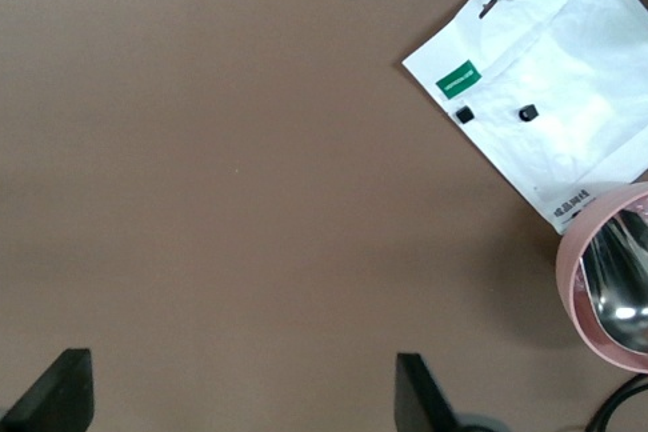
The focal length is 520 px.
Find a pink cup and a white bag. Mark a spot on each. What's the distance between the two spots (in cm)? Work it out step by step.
Pink cup: pixel (616, 354), depth ≈ 51.5 cm
White bag: pixel (571, 48), depth ≈ 52.3 cm
Offset in the image plane ≈ 31.3 cm
Depth offset = 52.3 - 51.5 = 0.8 cm
Total distance = sqrt(offset in the image plane^2 + depth offset^2) = sqrt(31.3^2 + 0.8^2) = 31.3 cm
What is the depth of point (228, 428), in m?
0.638
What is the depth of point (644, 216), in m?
0.540
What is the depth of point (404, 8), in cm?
52.1
